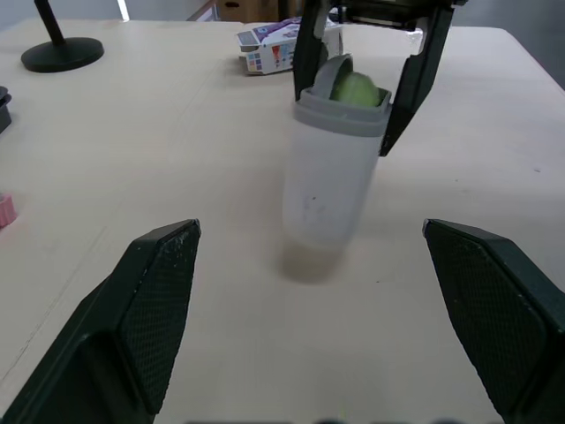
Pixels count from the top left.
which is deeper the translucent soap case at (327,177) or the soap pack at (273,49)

The soap pack.

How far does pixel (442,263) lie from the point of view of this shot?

9.2cm.

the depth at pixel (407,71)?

17.4cm.

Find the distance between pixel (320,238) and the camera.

18.3cm.

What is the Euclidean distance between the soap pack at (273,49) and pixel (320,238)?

29.0cm.

